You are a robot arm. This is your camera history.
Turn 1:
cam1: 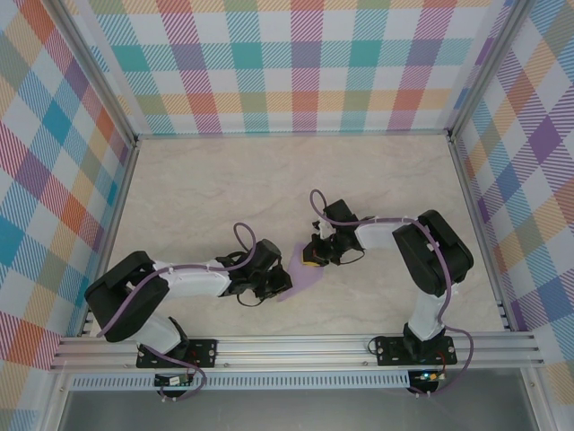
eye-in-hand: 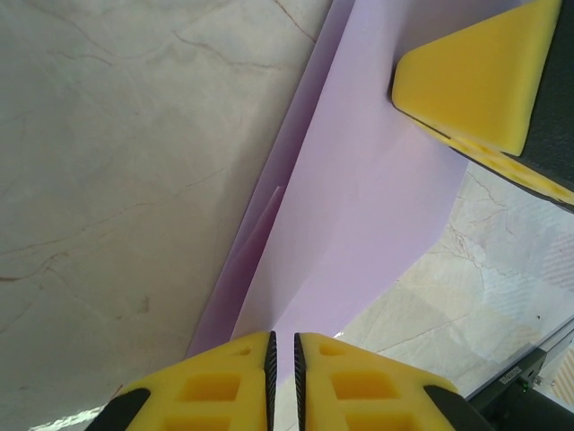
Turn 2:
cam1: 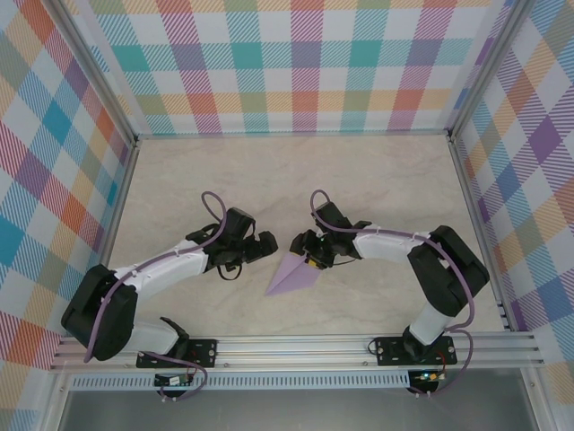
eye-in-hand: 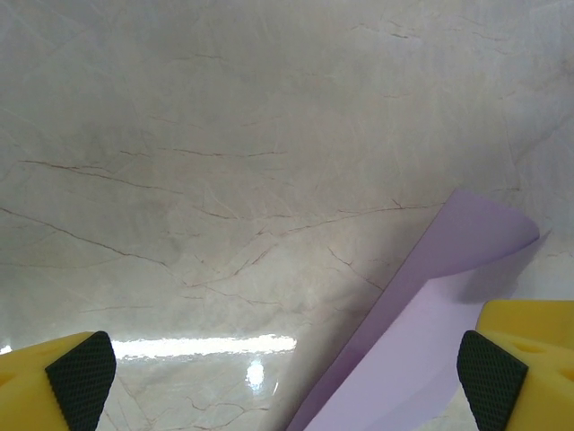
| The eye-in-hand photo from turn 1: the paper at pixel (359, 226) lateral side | right |
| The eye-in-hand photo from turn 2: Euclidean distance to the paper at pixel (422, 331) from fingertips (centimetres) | 12.1 |
